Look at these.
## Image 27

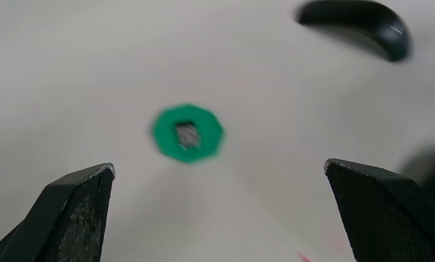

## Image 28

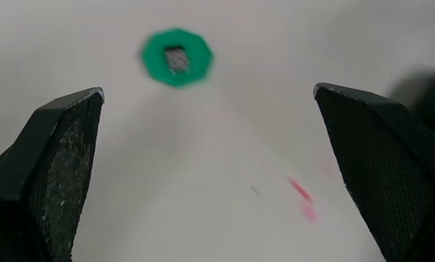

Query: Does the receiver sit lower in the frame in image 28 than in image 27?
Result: no
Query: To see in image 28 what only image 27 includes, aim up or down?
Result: up
